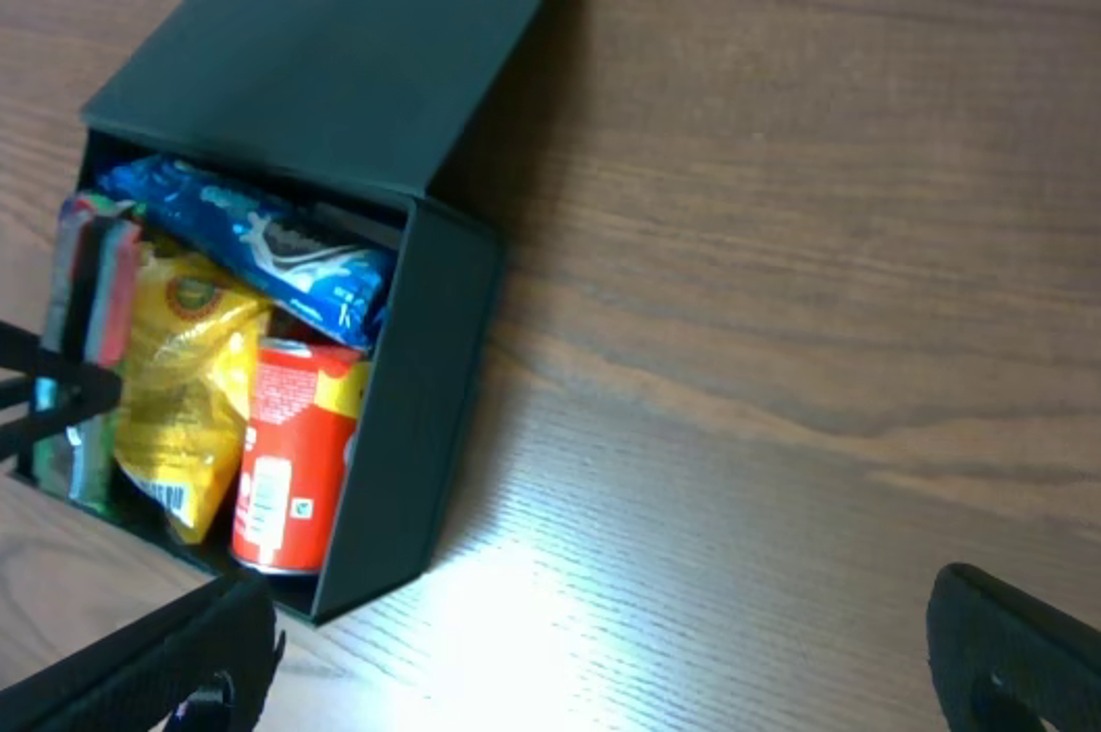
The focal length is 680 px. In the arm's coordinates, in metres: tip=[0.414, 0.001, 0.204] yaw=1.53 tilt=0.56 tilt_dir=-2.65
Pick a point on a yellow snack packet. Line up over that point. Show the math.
Yellow snack packet: at (202, 315)
Going straight down, the gripper lands at: (741, 474)
Offset right in the picture ~ -0.229 m
Offset up in the picture ~ 0.071 m
Picture right, in the arm's axes = (cos(yaw), sin(yaw)) = (cos(1.53), sin(1.53)) = (0.041, 0.999)
Picture up, in the arm's axes = (-sin(yaw), cos(yaw)) = (-0.999, 0.041)
Move = offset right * picture right + offset up * picture up = -0.229 * (0.041, 0.999) + 0.071 * (-0.999, 0.041) = (-0.080, -0.226) m
New position = tip + move = (0.414, 0.001) + (-0.080, -0.226) = (0.334, -0.225) m
Distance to move = sqrt((-0.080)**2 + (-0.226)**2) = 0.240 m
Lined up already (within 0.02 m)? 0.240 >= 0.02, so no
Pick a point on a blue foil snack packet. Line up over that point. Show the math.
Blue foil snack packet: at (321, 269)
Going straight down, the gripper lands at: (741, 474)
Offset right in the picture ~ -0.159 m
Offset up in the picture ~ 0.086 m
Picture right, in the arm's axes = (cos(yaw), sin(yaw)) = (cos(1.53), sin(1.53)) = (0.041, 0.999)
Picture up, in the arm's axes = (-sin(yaw), cos(yaw)) = (-0.999, 0.041)
Move = offset right * picture right + offset up * picture up = -0.159 * (0.041, 0.999) + 0.086 * (-0.999, 0.041) = (-0.092, -0.155) m
New position = tip + move = (0.414, 0.001) + (-0.092, -0.155) = (0.322, -0.154) m
Distance to move = sqrt((-0.092)**2 + (-0.155)**2) = 0.180 m
Lined up already (within 0.02 m)? 0.180 >= 0.02, so no
